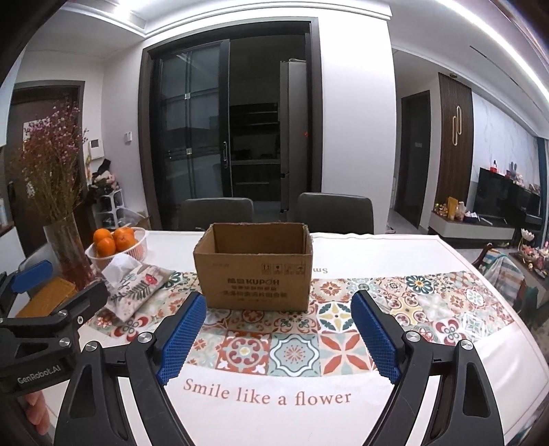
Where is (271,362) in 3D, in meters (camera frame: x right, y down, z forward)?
(-0.010, 0.222, 0.327)

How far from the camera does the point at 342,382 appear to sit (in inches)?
10.96

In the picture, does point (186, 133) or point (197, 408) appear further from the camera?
point (186, 133)

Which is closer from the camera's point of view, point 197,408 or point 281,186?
point 197,408

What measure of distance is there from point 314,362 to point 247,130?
11.804ft

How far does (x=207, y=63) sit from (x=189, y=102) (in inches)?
14.96

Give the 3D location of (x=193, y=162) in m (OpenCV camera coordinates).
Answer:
(-0.720, -0.629, 1.634)

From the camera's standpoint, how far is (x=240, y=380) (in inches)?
11.41

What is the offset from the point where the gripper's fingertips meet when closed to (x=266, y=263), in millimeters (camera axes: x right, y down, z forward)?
(-23, 13, 256)

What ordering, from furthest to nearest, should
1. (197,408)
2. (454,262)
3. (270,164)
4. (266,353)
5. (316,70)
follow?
(270,164)
(316,70)
(454,262)
(266,353)
(197,408)

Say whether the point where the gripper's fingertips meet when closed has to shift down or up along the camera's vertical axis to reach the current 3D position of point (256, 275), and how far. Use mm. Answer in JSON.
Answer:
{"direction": "down", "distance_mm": 39}

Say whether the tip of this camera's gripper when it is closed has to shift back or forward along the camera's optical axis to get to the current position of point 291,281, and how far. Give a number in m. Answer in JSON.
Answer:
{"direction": "forward", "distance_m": 0.272}

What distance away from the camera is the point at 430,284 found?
48.7cm

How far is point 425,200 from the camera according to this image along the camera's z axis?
2.457 meters

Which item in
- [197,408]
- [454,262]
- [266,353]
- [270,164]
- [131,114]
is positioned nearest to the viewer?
[197,408]

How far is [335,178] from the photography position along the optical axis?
1.511 m

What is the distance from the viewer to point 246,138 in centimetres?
331.9

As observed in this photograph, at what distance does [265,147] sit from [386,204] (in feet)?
8.049

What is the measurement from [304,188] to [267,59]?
2.666 meters

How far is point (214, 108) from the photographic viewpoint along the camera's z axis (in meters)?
1.432

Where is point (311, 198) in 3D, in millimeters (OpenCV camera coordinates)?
(159, -176, 975)

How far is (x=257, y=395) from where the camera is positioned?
26.5 cm

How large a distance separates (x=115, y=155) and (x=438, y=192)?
374.1cm

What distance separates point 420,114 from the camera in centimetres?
223.0

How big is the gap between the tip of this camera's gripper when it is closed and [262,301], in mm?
319

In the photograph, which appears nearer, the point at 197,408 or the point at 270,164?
the point at 197,408

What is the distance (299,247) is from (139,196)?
5.943ft
